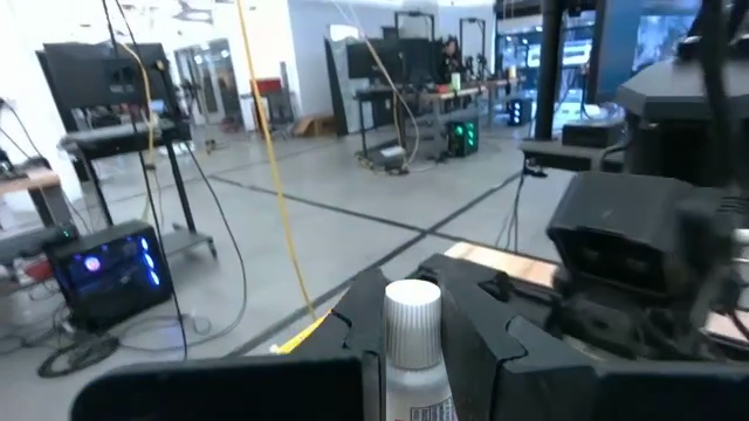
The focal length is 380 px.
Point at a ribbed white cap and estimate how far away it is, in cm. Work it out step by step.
Position in the image: (412, 294)
Edges: (413, 280), (413, 368)
Size in the image = 368 − 280 = 88 px
True size ≈ 2.2 cm
Depth = focal length × true size ÷ size in the image = 380 × 2.2 ÷ 88 = 9.5 cm
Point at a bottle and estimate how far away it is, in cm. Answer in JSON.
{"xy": [419, 395], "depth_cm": 9.4}
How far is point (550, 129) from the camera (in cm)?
106.6
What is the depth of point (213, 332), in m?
1.98
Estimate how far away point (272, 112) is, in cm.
666.1
